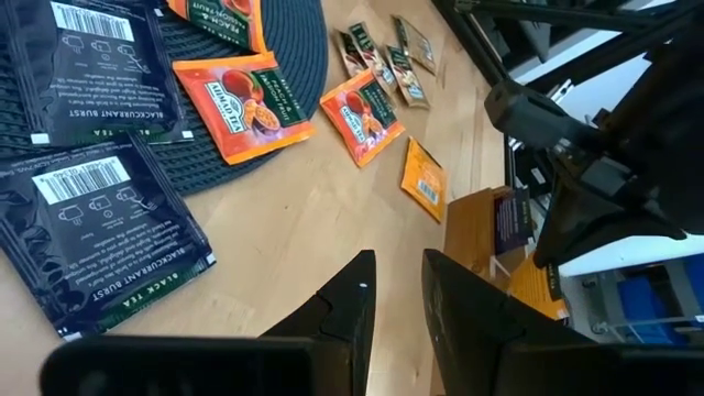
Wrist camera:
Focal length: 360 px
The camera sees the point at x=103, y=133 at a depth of 162 mm.
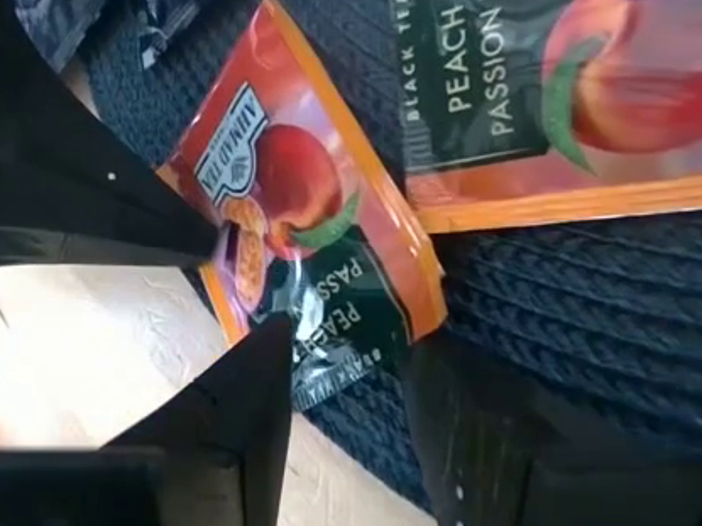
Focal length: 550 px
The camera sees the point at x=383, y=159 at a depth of 112 mm.
